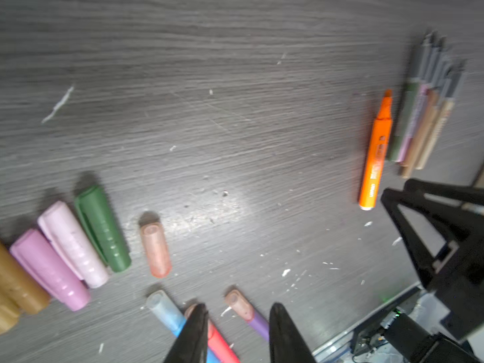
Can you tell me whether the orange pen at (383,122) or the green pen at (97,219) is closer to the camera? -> The green pen, it seems.
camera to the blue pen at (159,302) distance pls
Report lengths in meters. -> Approximately 0.177m.
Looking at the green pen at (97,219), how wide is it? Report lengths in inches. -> About 0.7in, judging by the image.
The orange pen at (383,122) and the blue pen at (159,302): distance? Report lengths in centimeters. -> It's about 25.9cm.
